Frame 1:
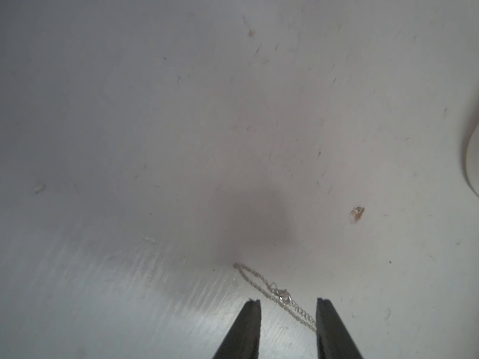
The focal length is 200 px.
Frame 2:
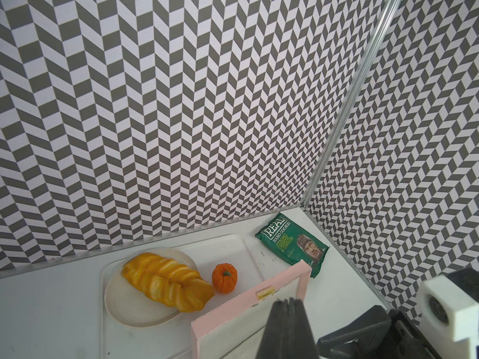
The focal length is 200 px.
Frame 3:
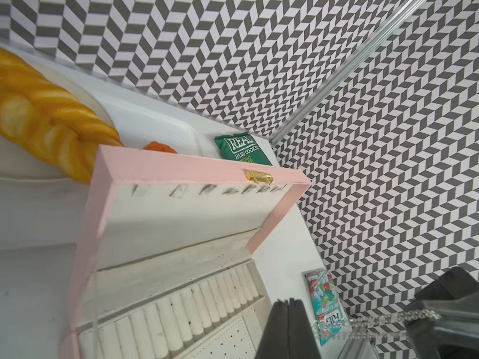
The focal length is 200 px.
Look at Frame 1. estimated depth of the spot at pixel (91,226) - 110 millimeters.
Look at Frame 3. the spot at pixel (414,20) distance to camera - 577 millimeters.
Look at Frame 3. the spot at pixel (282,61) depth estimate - 602 millimeters.
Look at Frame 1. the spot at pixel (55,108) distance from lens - 107 millimeters.
